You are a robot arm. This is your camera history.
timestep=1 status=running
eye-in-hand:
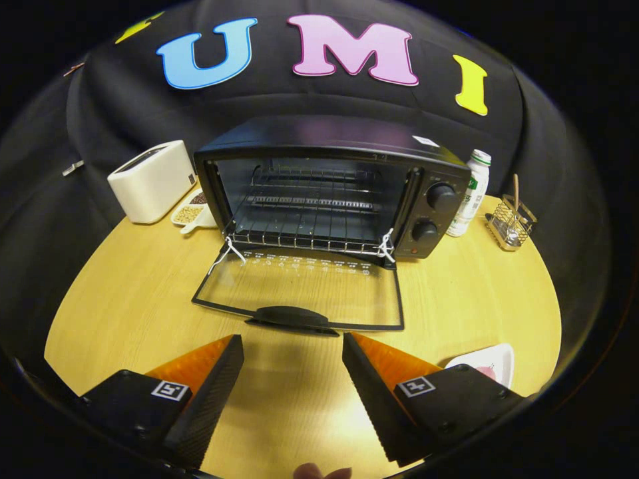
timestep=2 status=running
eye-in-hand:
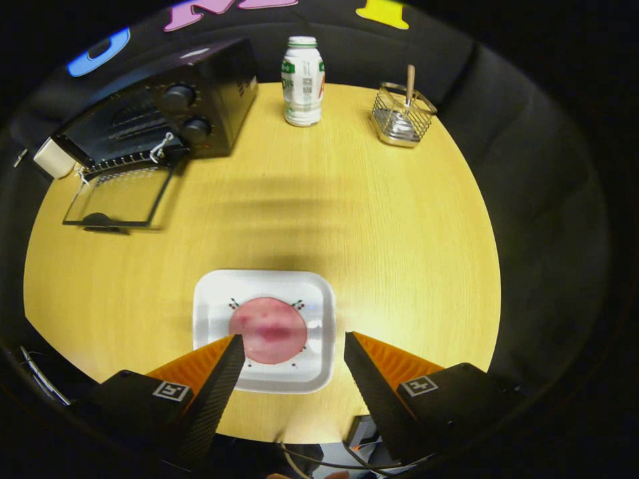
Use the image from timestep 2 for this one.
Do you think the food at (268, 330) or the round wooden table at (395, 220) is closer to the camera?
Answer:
the food
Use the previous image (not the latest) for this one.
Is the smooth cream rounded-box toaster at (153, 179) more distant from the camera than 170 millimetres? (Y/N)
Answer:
Y
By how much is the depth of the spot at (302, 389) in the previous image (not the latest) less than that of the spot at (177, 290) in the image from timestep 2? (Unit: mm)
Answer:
31 millimetres
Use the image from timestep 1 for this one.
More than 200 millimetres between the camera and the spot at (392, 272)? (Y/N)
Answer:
Y
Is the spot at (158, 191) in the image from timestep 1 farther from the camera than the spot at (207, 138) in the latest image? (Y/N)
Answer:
Y
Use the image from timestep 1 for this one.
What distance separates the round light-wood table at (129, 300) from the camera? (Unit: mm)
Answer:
249 millimetres
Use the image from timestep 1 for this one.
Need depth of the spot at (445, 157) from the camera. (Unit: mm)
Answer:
207 millimetres
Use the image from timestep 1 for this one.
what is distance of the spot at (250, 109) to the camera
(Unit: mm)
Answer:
494 millimetres
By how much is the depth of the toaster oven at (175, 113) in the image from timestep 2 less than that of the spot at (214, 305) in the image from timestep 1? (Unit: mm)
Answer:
80 millimetres
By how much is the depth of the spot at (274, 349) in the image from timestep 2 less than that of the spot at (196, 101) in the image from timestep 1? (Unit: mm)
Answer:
236 millimetres
